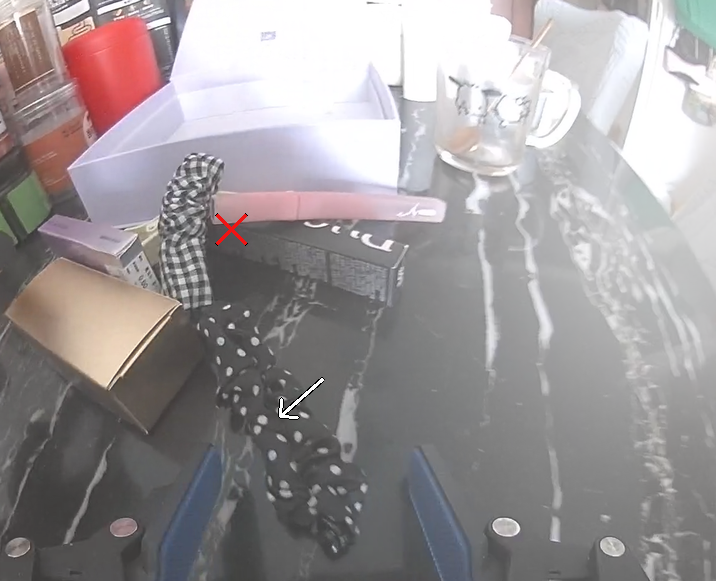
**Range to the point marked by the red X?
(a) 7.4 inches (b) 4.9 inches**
a

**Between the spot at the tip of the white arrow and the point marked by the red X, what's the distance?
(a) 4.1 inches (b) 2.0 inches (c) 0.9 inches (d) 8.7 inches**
a

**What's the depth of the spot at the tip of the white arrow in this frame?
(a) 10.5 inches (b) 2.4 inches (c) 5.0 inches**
c

